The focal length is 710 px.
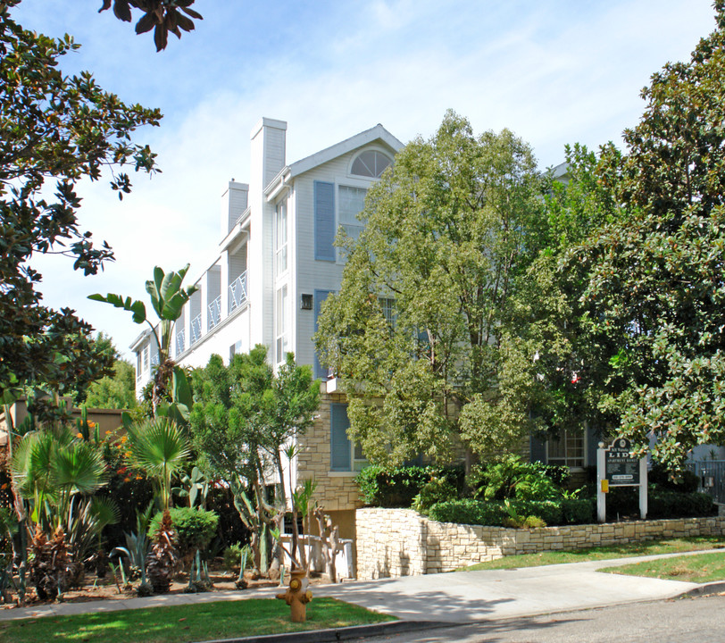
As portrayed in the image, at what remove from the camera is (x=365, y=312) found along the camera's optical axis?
1759 cm

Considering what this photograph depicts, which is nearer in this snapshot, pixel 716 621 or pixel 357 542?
pixel 716 621

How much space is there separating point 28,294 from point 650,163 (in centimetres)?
1201

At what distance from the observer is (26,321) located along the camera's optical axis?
8.29 meters

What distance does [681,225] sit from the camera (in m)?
14.1

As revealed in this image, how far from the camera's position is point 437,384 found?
16.1 m

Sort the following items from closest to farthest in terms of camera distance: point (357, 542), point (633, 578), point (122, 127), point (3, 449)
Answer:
point (122, 127), point (633, 578), point (3, 449), point (357, 542)

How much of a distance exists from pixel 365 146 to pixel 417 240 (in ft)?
18.7

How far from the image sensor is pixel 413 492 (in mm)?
18750

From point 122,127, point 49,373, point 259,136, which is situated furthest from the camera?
point 259,136

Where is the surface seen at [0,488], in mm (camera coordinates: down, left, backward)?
(3518, 7649, -14992)

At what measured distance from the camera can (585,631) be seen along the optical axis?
861 centimetres

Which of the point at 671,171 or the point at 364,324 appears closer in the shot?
the point at 671,171

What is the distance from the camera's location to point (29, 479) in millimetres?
12750

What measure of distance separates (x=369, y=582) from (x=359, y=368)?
5.35 metres

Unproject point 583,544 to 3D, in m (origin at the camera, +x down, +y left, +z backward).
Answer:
(5.25, -5.21, -16.73)

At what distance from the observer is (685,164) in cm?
1436

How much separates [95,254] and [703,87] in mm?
11653

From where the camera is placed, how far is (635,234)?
559 inches

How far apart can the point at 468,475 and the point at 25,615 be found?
400 inches

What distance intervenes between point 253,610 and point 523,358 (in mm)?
8399

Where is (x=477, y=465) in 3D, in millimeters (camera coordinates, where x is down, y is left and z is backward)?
(3451, -2746, -16984)

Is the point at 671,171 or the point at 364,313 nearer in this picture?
the point at 671,171
